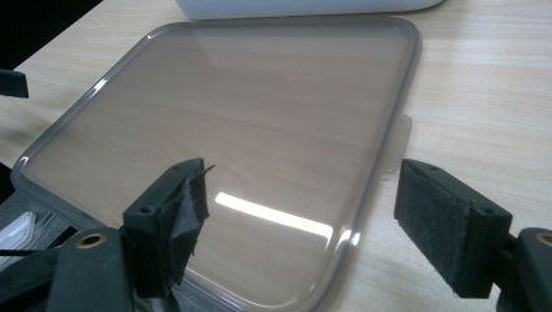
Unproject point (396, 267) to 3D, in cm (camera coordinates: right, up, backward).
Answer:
(5.7, -5.2, -13.2)

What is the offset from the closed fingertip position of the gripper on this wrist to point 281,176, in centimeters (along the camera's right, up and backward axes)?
(-0.5, -0.6, -6.6)

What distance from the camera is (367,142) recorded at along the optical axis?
6.76 inches

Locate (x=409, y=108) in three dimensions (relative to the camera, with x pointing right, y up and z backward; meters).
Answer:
(0.083, 0.029, -0.175)

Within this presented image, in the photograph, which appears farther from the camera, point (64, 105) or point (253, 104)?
point (64, 105)

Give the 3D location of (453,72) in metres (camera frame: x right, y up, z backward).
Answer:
(0.113, 0.053, -0.178)

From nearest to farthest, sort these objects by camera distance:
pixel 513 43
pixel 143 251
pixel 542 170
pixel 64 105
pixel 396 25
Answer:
pixel 143 251, pixel 542 170, pixel 513 43, pixel 396 25, pixel 64 105

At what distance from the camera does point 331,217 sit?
154 mm

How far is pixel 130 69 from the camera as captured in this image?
1.040ft

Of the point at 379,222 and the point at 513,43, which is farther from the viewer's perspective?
the point at 513,43

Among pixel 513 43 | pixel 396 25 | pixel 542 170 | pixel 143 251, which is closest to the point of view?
pixel 143 251

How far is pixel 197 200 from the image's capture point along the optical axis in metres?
0.086

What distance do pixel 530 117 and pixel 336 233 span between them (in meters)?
0.119

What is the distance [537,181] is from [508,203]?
18 mm

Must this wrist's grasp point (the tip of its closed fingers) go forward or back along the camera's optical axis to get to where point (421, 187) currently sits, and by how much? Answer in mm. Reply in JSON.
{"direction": "back", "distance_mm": 28}

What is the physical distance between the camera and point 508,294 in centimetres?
6.3

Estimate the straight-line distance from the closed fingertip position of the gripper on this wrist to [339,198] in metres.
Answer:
0.056

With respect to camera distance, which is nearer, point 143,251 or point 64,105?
point 143,251

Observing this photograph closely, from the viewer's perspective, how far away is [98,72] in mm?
342

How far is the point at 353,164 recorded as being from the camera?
167 mm

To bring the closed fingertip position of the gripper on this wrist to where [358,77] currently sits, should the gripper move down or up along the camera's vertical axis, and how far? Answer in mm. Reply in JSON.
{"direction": "up", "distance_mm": 63}

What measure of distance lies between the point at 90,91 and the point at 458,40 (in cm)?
35.9

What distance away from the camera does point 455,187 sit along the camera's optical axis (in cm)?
7.6

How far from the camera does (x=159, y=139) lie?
0.236 meters

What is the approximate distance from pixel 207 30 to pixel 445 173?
0.294 m

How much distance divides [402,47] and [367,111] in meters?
0.062

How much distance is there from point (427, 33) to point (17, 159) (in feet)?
1.310
